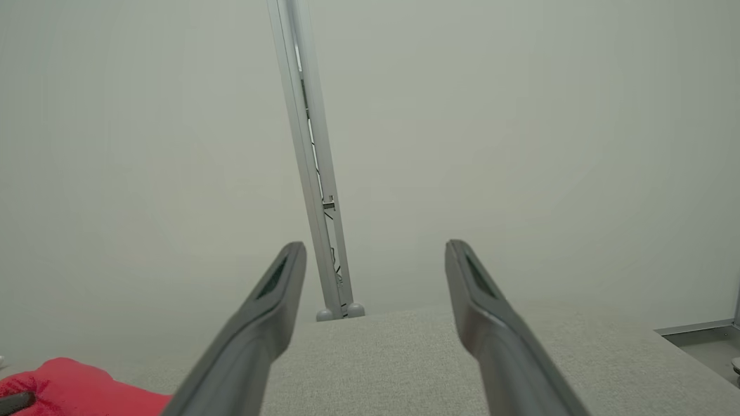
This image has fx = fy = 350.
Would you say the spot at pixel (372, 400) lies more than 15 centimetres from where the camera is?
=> Yep
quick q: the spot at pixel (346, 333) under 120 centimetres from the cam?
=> Yep
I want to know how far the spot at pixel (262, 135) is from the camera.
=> Approx. 68.9 centimetres
